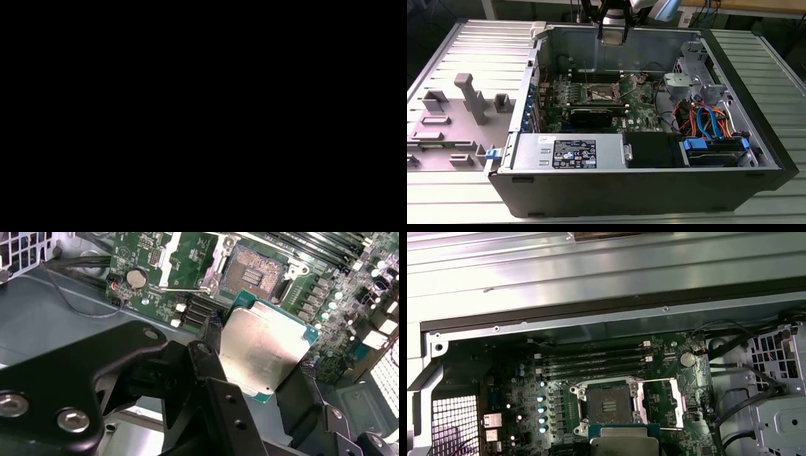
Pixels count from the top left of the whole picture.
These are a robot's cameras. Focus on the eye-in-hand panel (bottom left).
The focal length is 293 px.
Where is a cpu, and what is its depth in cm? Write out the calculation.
Position in the image: (262, 348)
Opposite edges: (222, 327), (293, 368)
Size in the image = √((293 - 222)² + (368 - 327)²) = 82 px
Real size ≈ 4.2 cm
Depth = focal length × real size / size in the image = 293 × 4.2 / 82 = 15.0 cm
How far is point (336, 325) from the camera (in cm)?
34.0
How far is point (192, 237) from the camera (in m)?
0.289
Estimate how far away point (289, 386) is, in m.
0.149
